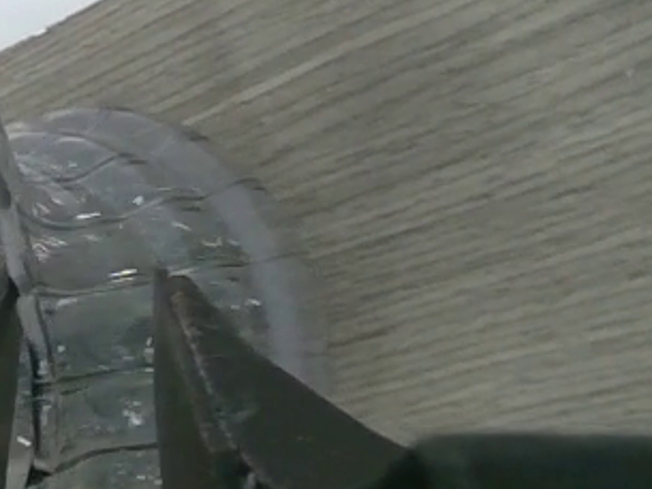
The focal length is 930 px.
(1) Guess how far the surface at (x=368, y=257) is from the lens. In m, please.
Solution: 0.202 m
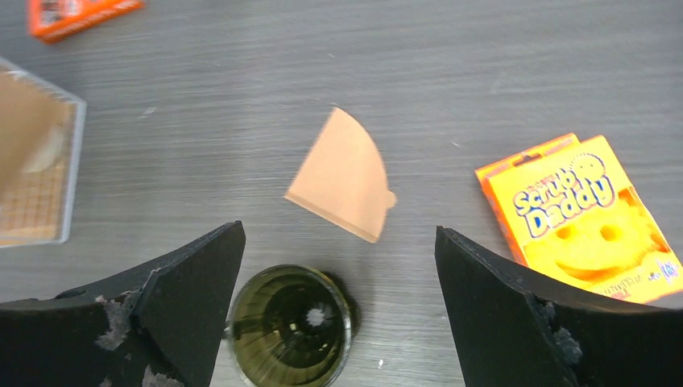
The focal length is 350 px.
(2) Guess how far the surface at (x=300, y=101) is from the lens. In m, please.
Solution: 0.415 m
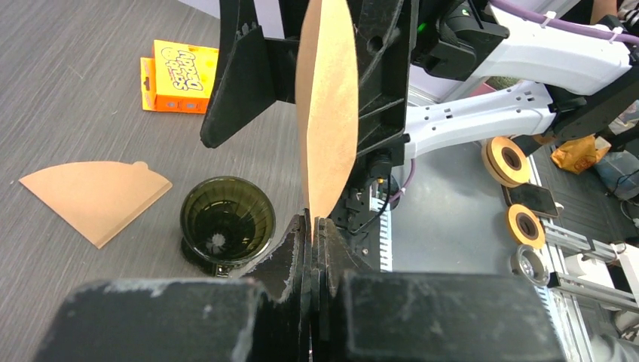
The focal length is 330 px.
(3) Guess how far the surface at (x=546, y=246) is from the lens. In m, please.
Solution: 0.709 m
